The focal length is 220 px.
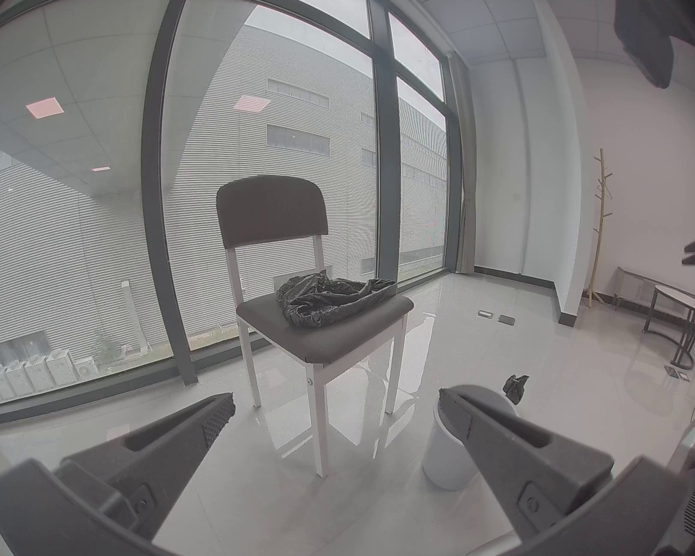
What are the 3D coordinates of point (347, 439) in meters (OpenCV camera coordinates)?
(0.009, 0.518, 0.614)

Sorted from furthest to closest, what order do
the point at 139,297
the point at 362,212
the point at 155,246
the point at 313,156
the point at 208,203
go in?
the point at 362,212
the point at 313,156
the point at 208,203
the point at 139,297
the point at 155,246

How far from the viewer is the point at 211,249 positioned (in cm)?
91.0

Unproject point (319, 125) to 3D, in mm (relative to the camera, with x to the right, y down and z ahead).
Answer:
(-155, -933, 1191)

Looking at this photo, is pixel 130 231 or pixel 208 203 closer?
pixel 130 231

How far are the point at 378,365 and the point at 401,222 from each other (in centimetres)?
134.1

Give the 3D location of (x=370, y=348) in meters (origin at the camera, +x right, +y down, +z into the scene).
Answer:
(0.055, 0.164, 0.508)

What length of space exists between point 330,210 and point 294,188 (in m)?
0.712

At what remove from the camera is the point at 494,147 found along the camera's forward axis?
233.0 cm

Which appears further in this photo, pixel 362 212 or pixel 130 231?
pixel 362 212

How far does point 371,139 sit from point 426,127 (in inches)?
40.75

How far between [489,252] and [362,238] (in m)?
2.073

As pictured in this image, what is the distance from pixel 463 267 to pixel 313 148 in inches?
93.57

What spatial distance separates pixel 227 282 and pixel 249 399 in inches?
21.95

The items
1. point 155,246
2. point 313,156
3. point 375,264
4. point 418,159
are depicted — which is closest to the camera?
point 155,246

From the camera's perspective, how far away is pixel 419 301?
71.62 inches

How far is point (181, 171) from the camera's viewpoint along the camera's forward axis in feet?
2.422

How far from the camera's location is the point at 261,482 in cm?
43.7

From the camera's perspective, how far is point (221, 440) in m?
0.549

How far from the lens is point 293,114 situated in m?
1.053

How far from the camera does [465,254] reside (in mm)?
2691

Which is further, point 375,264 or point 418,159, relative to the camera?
point 418,159

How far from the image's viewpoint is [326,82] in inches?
45.21
